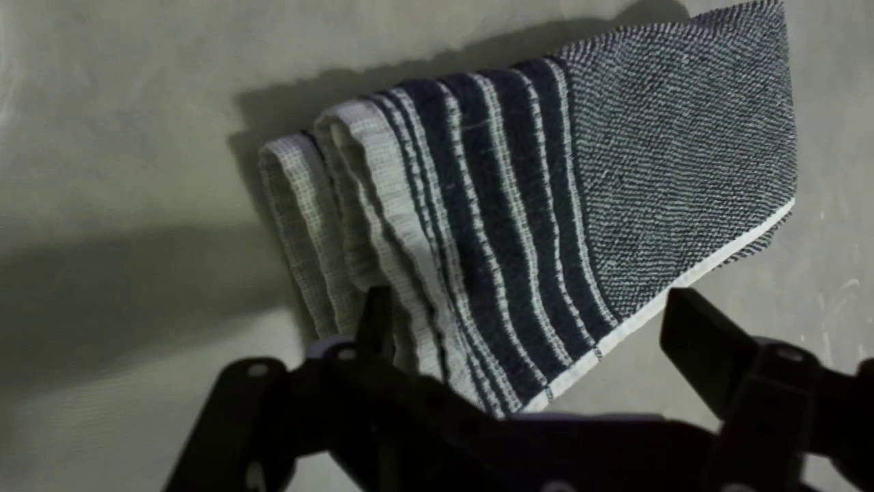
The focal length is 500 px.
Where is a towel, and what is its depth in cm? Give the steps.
Position in the image: (532, 192)
Edges: (515, 65), (590, 368)
Apparent span = √((590 − 515)² + (368 − 65)²) = 312 px
Physical span ≈ 13.5 cm
Depth = focal length × physical span ÷ apparent span = 500 × 13.5 ÷ 312 = 21.6 cm
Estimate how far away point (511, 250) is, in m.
0.20
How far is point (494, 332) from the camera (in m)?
0.20
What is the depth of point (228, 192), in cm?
17.2
